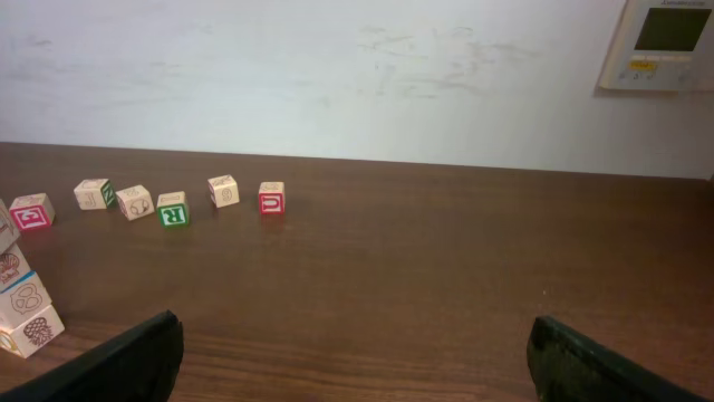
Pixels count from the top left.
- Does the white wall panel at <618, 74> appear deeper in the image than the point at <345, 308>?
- Yes
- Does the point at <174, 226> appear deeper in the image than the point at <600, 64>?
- No
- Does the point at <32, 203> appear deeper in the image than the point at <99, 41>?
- No
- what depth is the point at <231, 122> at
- Approx. 61.7 centimetres
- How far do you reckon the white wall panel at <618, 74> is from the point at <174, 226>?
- Approx. 65.4 centimetres
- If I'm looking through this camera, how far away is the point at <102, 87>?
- Approx. 59.9 centimetres
